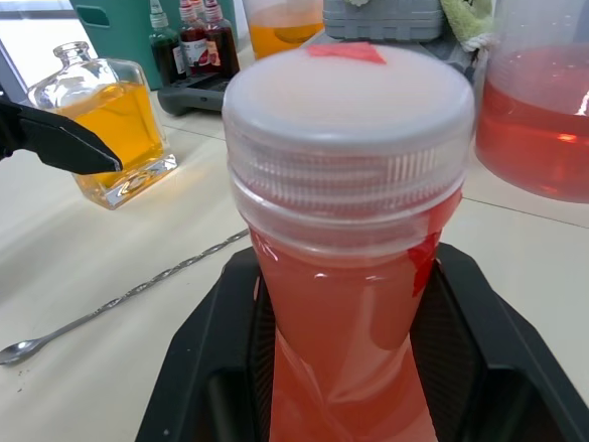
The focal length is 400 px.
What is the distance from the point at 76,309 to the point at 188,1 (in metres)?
0.439

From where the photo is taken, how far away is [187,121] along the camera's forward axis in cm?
51.3

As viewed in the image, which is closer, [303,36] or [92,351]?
[92,351]

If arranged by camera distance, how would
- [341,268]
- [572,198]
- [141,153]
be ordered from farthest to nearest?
[141,153], [572,198], [341,268]

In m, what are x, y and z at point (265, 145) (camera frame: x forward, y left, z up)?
(0.054, 0.004, 0.010)

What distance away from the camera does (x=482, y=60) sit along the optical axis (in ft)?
1.180

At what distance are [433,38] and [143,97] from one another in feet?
0.915

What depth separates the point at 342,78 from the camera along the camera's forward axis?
2.54 inches

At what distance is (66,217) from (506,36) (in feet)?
1.348

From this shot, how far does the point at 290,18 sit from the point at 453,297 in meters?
0.528

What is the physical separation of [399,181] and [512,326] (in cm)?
3.0

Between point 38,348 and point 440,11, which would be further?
point 440,11

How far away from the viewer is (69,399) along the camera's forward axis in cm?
22.6

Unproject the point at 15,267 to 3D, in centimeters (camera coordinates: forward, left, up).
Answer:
(32.4, 23.0, -3.8)

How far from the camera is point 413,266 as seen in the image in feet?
0.209

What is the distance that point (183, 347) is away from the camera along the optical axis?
6.0cm

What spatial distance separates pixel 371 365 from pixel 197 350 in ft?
0.117

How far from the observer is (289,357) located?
3.13 inches

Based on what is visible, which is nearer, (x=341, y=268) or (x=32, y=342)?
(x=341, y=268)

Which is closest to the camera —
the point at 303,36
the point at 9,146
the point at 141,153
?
the point at 9,146

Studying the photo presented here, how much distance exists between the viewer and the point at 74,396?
0.746 feet

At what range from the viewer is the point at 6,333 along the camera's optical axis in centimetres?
26.8

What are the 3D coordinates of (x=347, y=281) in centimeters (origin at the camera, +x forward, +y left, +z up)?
(6.0, -0.8, -0.9)
